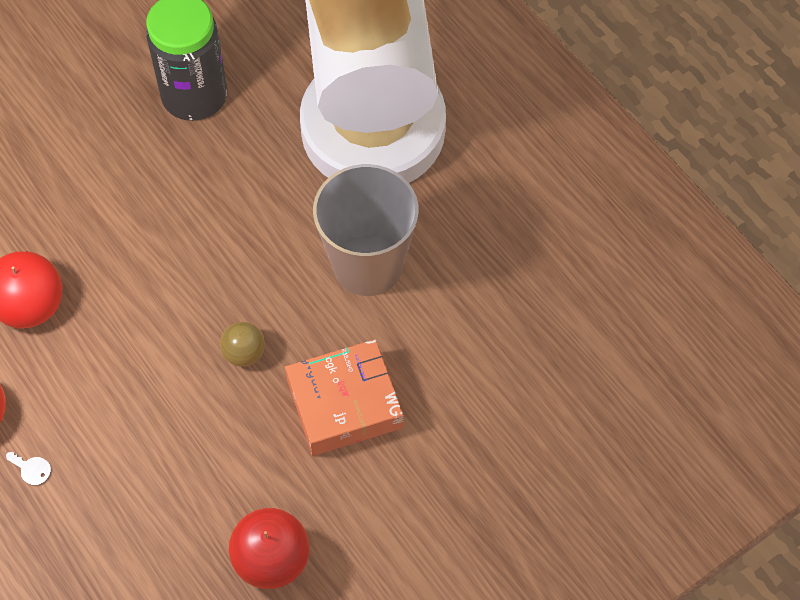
The estimated depth of the box near 344,397 from the camera is 5 feet.
The picture puts the jar near 186,58 at a depth of 5 feet.
Between the box near 344,397 and the key near 31,469, the distance is 1 foot.
The depth of the key near 31,469 is 5 feet.
Looking through the camera, the ball near 242,344 is about 5 feet away.
The spot at 202,299 sits 5 feet from the camera.
The spot at 34,47 is at a depth of 5 feet.
The picture puts the spot at 298,7 at a depth of 5 feet.
